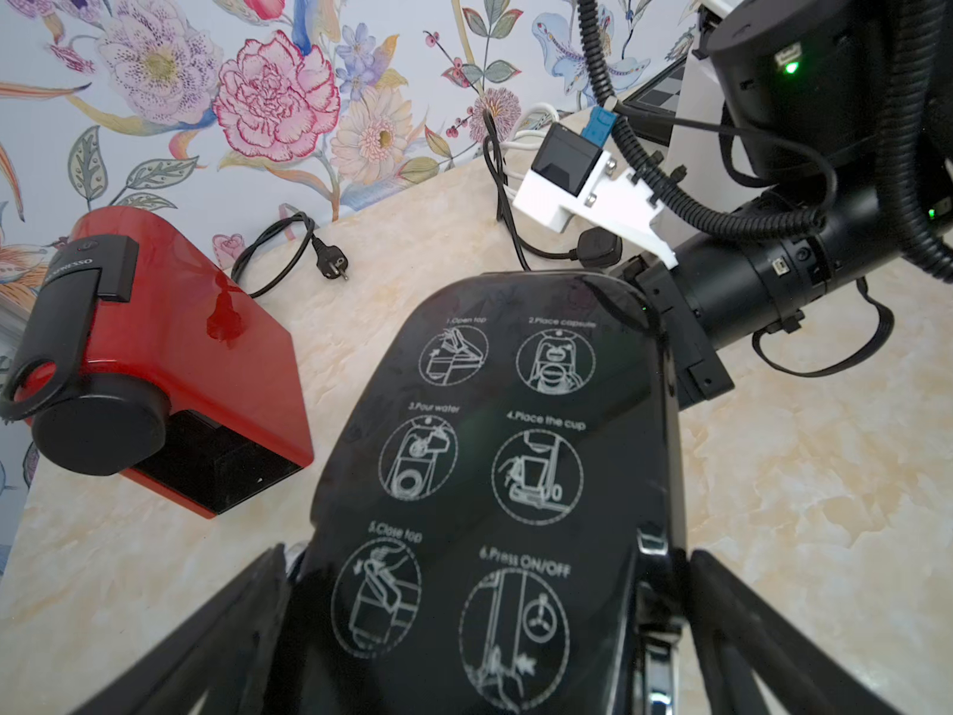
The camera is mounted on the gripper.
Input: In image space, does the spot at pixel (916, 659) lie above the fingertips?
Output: no
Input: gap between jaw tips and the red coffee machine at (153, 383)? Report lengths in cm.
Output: 26.9
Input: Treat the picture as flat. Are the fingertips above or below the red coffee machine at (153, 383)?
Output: below
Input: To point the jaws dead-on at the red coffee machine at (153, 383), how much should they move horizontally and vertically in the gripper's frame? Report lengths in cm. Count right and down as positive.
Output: (-21.4, 4.6)
